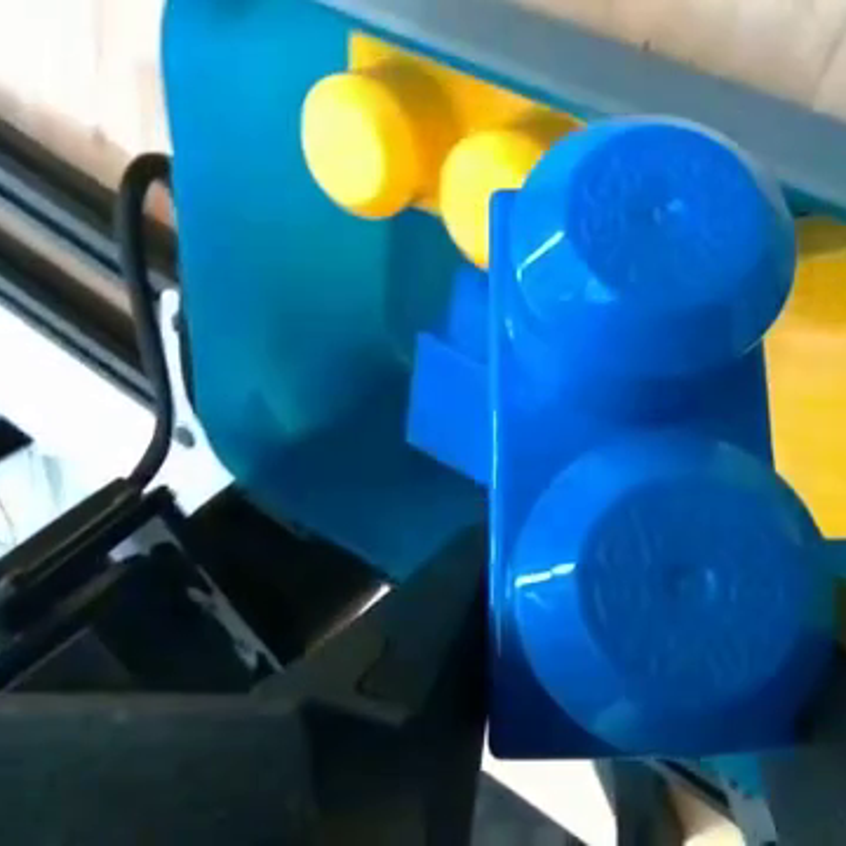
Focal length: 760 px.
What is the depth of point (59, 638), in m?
0.16
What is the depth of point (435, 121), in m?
0.15
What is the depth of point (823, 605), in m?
0.07
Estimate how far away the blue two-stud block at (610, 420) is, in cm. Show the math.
Physical size ≈ 5.5 cm
Endpoints: (581, 133), (644, 753)
Size in pixels = sqrt((644 - 581)^2 + (753 - 133)^2) = 623 px
Distance from the camera = focal length * physical size / size in pixels = 760 * 5.5 / 623 = 6.7 cm
